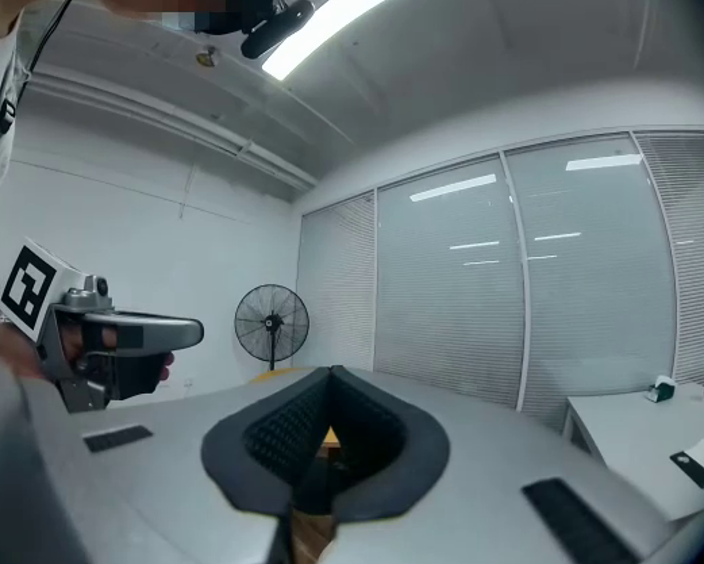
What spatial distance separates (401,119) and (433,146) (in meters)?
0.55

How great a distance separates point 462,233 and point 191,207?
2.46 m

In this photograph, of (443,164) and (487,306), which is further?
(443,164)

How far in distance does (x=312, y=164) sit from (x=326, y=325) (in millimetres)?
2124

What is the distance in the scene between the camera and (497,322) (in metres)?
1.17

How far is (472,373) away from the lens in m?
1.22

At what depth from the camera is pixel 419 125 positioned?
1.62 meters

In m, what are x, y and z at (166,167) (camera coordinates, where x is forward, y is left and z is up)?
(1.383, 1.834, 1.139)

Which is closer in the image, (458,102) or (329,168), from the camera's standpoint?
(458,102)

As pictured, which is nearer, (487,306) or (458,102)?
(487,306)

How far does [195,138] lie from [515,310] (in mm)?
2889

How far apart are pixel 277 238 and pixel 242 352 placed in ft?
4.67

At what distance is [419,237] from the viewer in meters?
1.56

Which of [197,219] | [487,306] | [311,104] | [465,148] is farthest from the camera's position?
[311,104]

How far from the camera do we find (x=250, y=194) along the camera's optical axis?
2.17 meters

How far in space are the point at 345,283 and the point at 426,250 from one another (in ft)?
2.66

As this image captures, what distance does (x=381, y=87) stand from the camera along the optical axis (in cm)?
179.7

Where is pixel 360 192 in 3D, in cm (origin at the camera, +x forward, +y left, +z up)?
(194.9, -9.3, 89.5)

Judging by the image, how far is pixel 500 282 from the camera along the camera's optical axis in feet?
3.89

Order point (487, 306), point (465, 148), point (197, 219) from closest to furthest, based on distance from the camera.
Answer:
point (487, 306)
point (465, 148)
point (197, 219)

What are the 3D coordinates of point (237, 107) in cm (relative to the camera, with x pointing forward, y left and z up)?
(176.7, 136.4, 213.7)

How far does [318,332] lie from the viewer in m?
2.11

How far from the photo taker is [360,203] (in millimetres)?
1968
